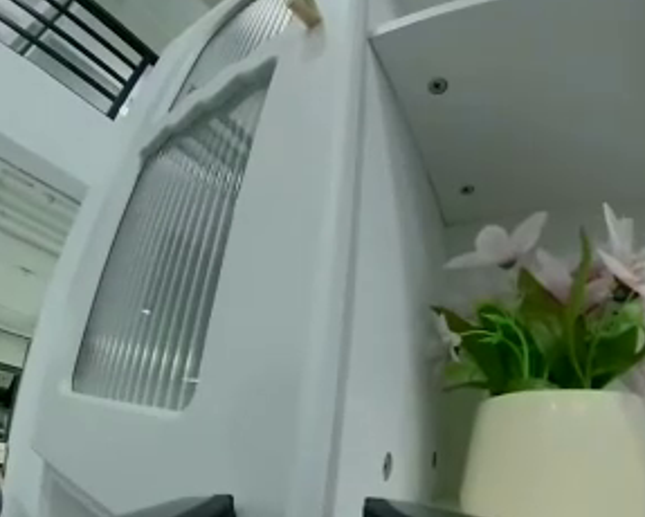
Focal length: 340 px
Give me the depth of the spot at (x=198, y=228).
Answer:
0.216 m
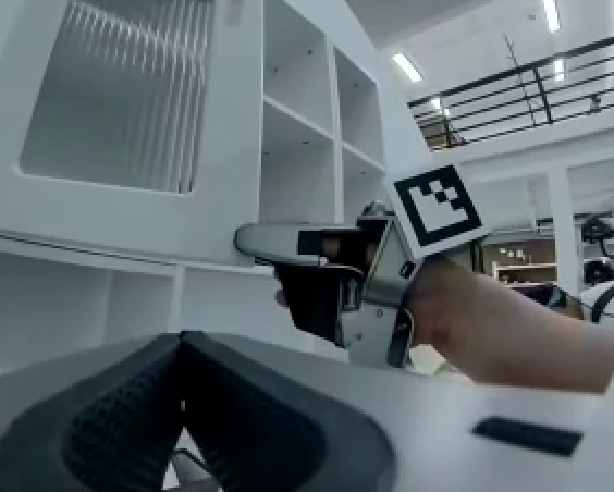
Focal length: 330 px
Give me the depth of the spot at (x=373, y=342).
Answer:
0.256 m
